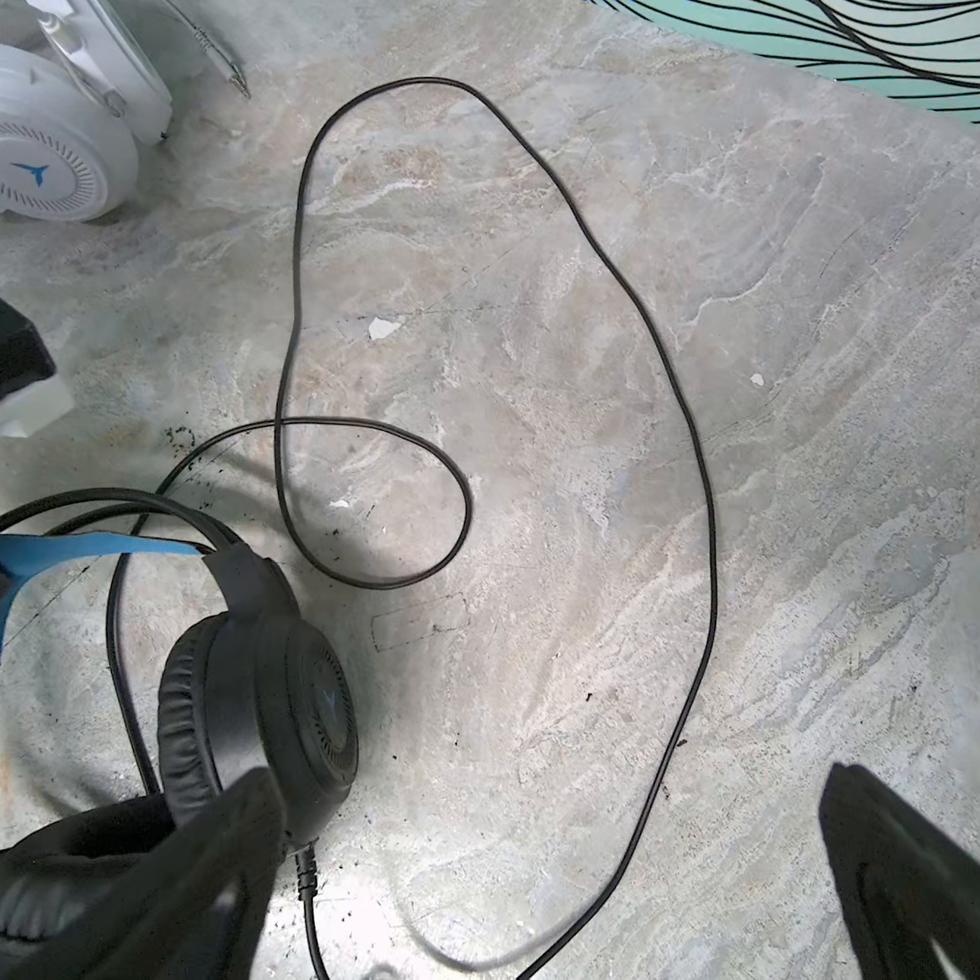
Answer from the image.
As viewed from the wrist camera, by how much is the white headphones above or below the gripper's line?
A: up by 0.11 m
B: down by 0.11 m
A
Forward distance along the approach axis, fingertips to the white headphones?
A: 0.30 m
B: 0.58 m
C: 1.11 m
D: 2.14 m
A
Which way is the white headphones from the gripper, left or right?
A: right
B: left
B
